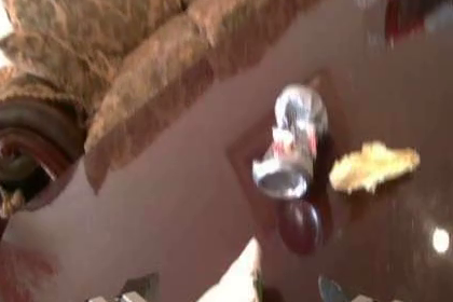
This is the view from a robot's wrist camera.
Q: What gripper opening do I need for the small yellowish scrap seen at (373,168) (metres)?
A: 0.038m
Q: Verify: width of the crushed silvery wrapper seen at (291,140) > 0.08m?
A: no
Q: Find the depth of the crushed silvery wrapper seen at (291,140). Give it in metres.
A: 0.343m
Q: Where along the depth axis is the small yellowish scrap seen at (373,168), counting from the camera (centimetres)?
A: 30.4cm
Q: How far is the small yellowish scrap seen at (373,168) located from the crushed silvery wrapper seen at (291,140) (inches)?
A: 3.0in
